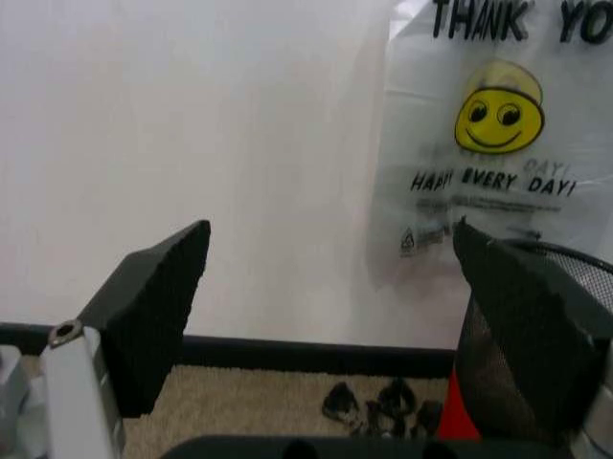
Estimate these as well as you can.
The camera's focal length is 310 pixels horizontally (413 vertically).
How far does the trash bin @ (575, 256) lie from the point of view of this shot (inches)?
16
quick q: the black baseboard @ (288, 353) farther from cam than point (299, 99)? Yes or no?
yes
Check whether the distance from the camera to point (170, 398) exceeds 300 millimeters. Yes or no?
yes
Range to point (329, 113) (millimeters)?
397
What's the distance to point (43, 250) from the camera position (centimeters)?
47
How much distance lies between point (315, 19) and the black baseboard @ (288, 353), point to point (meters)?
0.40
